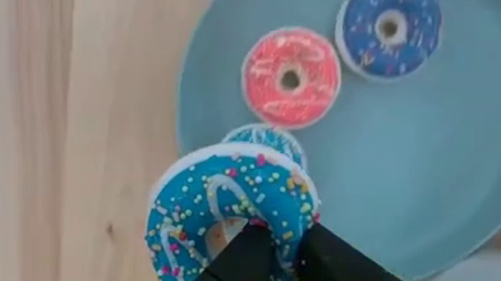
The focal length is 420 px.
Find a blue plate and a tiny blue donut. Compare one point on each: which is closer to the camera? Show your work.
Blue plate: pixel (427, 144), depth ~ 21.7 cm
Tiny blue donut: pixel (387, 23), depth ~ 19.2 cm
Compare the depths: 19.2 < 21.7
Closer: tiny blue donut
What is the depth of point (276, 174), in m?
0.094
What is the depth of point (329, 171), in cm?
22.2
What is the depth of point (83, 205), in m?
0.235
